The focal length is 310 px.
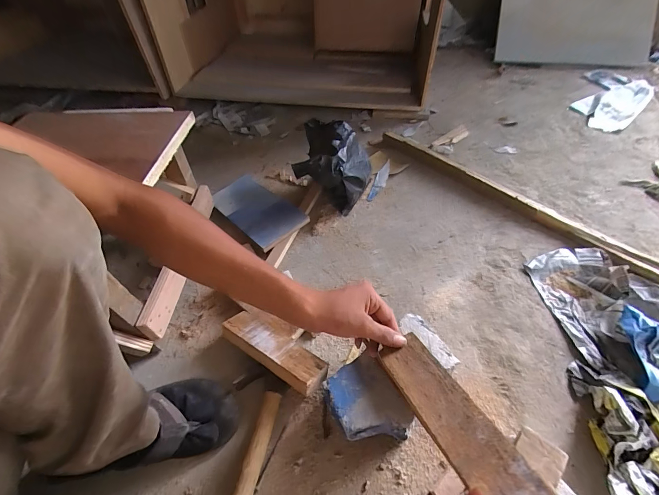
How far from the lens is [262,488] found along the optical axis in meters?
0.442

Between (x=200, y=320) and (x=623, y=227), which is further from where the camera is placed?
(x=623, y=227)

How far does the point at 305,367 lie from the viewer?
484 millimetres

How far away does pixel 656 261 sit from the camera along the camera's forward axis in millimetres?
653

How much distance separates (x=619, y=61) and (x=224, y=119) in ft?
5.686

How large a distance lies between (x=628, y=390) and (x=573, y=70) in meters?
1.454

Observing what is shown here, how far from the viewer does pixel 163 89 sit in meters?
1.101

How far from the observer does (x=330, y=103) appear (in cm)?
109.7

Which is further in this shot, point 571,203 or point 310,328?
point 571,203

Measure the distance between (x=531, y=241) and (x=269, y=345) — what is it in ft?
2.070

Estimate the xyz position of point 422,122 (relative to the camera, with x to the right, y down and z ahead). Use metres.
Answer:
(0.326, -0.438, 1.088)

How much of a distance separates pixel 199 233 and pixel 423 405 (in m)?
0.304

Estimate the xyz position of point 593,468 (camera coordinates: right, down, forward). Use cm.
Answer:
(37.9, 31.6, 44.4)

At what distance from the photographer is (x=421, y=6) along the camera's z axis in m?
1.410

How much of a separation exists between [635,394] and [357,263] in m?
0.493

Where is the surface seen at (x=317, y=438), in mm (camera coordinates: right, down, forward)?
(-18, 296, 481)

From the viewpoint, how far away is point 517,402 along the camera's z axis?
1.651 ft

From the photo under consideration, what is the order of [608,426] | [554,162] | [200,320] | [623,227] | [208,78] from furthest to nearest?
1. [208,78]
2. [554,162]
3. [623,227]
4. [200,320]
5. [608,426]

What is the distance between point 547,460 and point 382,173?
2.385ft

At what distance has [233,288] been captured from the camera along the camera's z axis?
366 mm

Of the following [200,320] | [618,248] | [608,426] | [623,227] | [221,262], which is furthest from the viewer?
[623,227]

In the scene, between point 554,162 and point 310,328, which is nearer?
point 310,328

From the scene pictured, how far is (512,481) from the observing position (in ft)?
0.819
